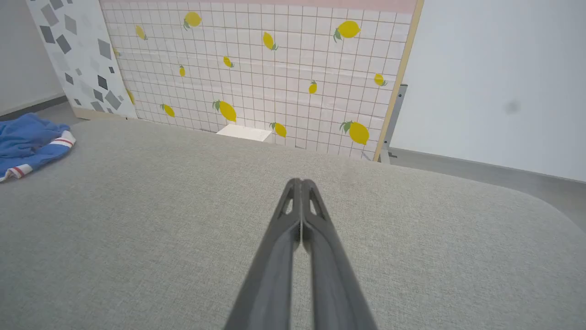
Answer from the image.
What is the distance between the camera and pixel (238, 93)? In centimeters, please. The depth of pixel (238, 93) is 97.1cm.
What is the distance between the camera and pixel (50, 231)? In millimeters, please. The camera sees pixel (50, 231) at a depth of 263mm.
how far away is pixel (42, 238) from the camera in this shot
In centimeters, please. Pixel (42, 238) sits 25.5cm from the camera.
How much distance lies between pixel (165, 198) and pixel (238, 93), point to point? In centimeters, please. As the crow flies, pixel (165, 198) to pixel (238, 93) is 74.5cm.
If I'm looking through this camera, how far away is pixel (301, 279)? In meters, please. From the viewpoint of this photo, pixel (301, 279) is 0.225m away.
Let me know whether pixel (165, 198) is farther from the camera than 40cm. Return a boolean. False
